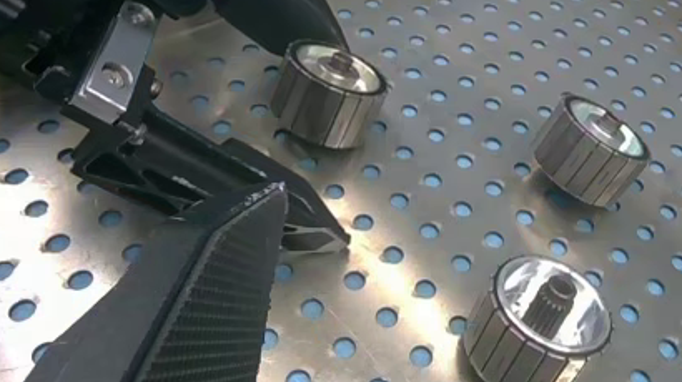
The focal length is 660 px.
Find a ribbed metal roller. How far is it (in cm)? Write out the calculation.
Location: (541, 321)
Edge pixels: (483, 296), (585, 364)
Apparent span = √((585 - 483)² + (364 - 296)²) = 123 px
Actual span ≈ 3.1 cm
Depth = focal length × actual span / apparent span = 660 × 3.1 / 123 = 16.6 cm
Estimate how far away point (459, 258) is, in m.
0.22
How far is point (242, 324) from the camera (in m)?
0.08
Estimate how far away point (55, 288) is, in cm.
18.1
